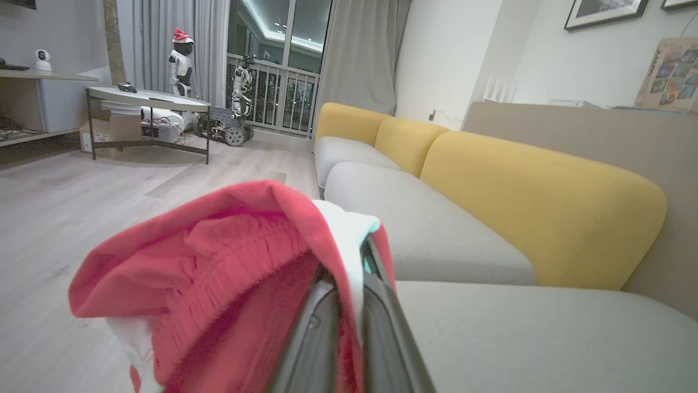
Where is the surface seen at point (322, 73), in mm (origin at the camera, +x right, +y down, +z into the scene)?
(-338, -1569, 3458)

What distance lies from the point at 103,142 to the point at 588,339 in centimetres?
260.3

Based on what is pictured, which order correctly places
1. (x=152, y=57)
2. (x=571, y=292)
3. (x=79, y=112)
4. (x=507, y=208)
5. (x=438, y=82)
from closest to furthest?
(x=571, y=292)
(x=507, y=208)
(x=79, y=112)
(x=438, y=82)
(x=152, y=57)

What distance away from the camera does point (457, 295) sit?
566 mm

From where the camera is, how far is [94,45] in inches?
91.02

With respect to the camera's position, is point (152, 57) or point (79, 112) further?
point (152, 57)

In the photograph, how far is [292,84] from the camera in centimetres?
373.8

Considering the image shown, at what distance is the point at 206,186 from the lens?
1.791m

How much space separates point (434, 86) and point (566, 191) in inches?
77.31

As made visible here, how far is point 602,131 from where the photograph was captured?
98.8cm

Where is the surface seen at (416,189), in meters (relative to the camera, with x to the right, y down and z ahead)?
(0.330, -0.035, 1.317)

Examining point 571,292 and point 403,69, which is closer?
point 571,292

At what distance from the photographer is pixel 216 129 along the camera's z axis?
3.082 metres

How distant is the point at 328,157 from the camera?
191.2 cm

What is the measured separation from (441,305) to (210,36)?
3784 mm

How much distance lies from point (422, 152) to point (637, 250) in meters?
1.260

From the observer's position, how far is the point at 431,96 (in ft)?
8.325

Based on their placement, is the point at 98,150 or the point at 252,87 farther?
the point at 252,87

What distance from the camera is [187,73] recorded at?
110.62 inches

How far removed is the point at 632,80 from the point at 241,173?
2433 mm

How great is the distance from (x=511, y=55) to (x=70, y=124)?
10.026 feet

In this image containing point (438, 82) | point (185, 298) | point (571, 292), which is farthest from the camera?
point (438, 82)

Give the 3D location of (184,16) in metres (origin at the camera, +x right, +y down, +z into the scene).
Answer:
(-1.828, -2.020, 2.958)
